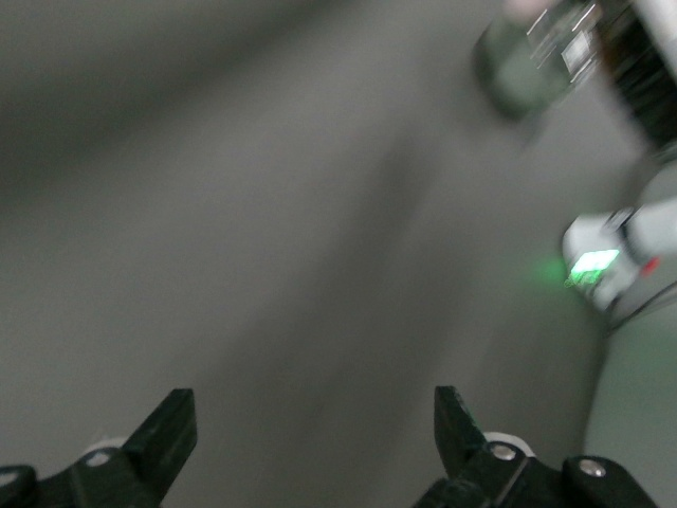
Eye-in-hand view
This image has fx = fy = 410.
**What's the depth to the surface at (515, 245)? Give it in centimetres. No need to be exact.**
88

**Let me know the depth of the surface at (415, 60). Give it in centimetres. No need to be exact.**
82

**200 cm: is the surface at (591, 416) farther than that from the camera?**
no

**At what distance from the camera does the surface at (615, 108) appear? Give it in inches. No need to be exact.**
52

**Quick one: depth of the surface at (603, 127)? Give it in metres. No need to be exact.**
1.24

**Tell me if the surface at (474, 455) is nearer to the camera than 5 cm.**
no

